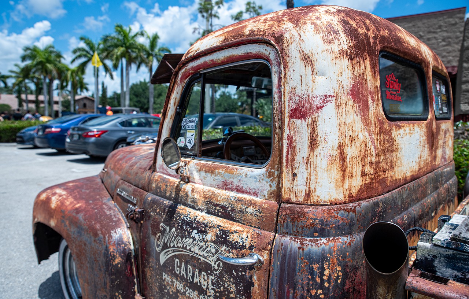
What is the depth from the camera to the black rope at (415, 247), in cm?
114.9
